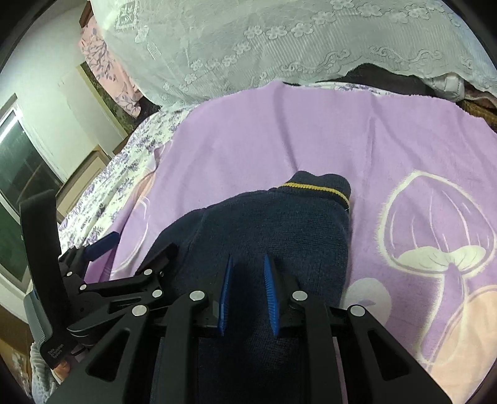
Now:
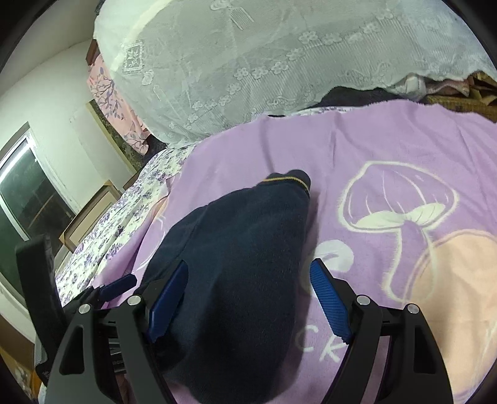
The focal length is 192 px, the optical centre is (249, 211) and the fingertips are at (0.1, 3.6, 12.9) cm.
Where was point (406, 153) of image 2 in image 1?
[455, 171]
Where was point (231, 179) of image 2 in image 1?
[234, 160]
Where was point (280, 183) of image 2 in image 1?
[315, 197]
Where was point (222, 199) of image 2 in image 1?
[230, 203]
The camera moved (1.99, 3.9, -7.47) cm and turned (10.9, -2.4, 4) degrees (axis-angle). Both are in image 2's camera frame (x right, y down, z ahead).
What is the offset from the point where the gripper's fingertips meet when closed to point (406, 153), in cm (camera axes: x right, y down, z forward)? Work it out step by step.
Same point in image 1: (455, 171)
Lens distortion: too large to triangulate
Depth by eye ~ 18.9 cm
Right of the camera ~ 21.6 cm
Down from the camera ~ -8.0 cm
Offset = (right, down, depth) - fingertips = (21.6, -8.0, 18.9) - (0.1, 3.6, 12.9) = (21.5, -11.6, 6.0) cm
Is that point where the fingertips would close? no
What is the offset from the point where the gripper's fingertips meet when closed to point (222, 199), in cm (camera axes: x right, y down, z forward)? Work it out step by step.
Same point in image 1: (230, 203)
Lens distortion: small
Without the rotation = (230, 203) rotated by (-10.9, 2.4, -4) degrees = (239, 241)
Parallax in y = 241 - 199 = 42 px
Pixels from centre = 241 - 211 = 30 px
Depth = (focal length * move down - pixels from centre * move ahead) / parallax = (192 * 3.9 - 30 * (-7.47)) / 42 = (748.8 - (-224.1)) / 42 = 972.9 / 42 = 23.2 cm
Right of the camera = (x - centre x) * depth / focal length = (222 - 249) * 23.2 / 192 = -3.3 cm
Down from the camera = (y - centre y) * depth / focal length = (199 - 211) * 23.2 / 192 = -1.4 cm
Offset = (right, down, depth) - fingertips = (-3.3, -1.4, 23.2) - (0.1, 3.6, 12.9) = (-3.4, -5.0, 10.3) cm
Is that point where the fingertips would close? no
